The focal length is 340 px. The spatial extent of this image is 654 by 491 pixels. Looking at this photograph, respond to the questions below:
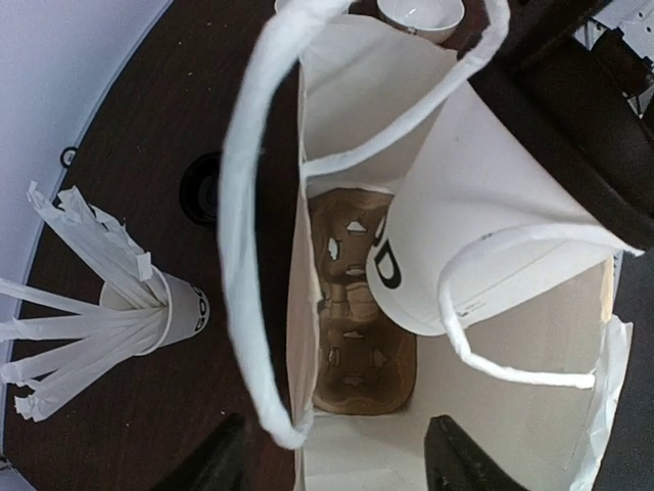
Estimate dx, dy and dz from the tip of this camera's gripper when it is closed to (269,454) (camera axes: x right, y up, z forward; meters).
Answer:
(-0.079, -0.177, 0.256)

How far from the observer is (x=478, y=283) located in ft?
0.35

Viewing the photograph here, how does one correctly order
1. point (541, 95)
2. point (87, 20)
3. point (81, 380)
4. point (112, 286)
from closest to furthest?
point (541, 95), point (81, 380), point (112, 286), point (87, 20)

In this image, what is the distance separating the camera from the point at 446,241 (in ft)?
0.35

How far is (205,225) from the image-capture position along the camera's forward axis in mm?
376

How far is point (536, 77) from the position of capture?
64mm

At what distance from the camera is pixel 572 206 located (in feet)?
0.22

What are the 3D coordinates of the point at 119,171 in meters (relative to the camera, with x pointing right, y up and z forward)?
(-0.318, 0.124, 0.425)

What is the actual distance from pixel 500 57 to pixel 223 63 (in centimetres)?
48.7

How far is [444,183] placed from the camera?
0.10 m

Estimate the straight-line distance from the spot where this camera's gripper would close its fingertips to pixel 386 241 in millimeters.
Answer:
78

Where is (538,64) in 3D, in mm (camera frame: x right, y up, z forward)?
(48, 45, 63)

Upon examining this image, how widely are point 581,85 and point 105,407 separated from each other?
21.52 inches

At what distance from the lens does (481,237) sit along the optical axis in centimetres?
9.3

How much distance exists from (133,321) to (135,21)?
1.826 ft

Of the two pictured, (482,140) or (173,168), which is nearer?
(482,140)

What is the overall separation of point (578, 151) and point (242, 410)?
1.292 feet

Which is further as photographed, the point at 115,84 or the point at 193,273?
the point at 115,84

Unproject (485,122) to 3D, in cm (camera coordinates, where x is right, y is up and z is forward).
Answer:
(3.8, 3.3, 7.6)

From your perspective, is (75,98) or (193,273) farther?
(75,98)

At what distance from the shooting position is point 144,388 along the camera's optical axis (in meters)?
0.37

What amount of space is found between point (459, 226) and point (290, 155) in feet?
1.11

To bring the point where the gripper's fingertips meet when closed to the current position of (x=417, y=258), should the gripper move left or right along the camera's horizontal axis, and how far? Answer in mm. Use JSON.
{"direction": "right", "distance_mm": 28}

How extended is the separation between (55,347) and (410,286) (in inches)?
21.24

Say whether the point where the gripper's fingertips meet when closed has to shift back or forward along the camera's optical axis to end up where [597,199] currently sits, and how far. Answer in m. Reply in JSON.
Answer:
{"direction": "back", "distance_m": 0.032}

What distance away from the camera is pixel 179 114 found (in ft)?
1.41

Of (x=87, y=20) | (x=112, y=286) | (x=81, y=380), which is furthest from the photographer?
(x=87, y=20)
